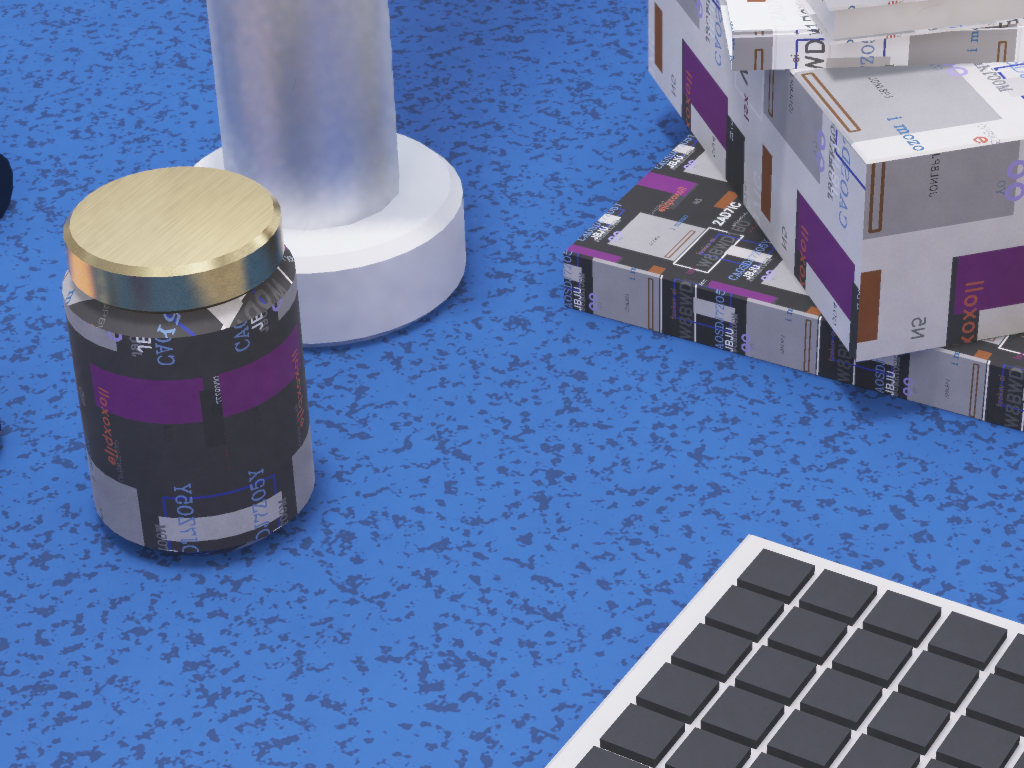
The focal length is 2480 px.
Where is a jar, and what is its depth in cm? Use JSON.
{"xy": [188, 359], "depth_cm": 68.7}
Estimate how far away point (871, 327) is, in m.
0.760
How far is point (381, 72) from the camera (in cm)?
80.8
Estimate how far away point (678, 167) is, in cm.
87.4
